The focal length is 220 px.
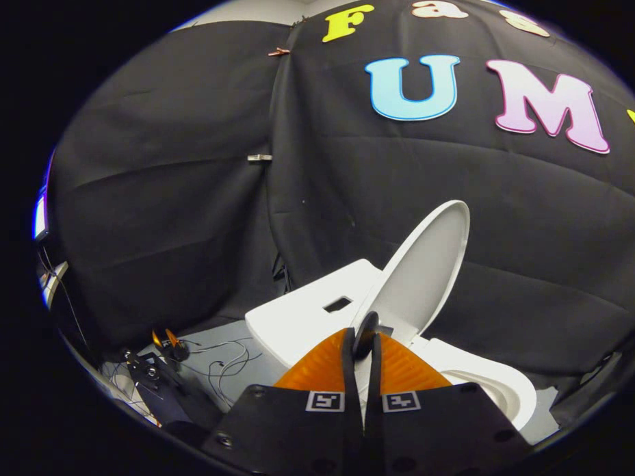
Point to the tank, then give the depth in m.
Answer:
(310, 310), 0.403 m

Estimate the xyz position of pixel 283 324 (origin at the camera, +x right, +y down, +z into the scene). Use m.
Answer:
(-0.065, 0.169, 0.361)

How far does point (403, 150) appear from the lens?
614 millimetres

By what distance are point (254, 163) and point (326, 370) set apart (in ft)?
3.22

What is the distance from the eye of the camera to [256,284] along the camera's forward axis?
1139mm

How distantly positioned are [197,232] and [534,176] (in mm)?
1168

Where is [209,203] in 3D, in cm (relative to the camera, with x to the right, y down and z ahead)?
(-45.1, -16.0, 83.5)

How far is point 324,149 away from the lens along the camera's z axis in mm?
831

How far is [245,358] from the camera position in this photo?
0.92 meters

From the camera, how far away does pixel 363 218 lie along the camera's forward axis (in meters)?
0.79

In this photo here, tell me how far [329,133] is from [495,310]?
0.94m

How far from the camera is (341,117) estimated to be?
734 mm

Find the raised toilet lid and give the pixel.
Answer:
(424, 266)

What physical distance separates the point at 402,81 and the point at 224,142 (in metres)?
0.71

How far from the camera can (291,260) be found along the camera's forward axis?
110.3cm

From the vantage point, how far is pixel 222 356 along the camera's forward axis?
90.9cm

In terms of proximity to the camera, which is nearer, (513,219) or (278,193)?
(513,219)

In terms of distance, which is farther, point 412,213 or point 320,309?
point 412,213
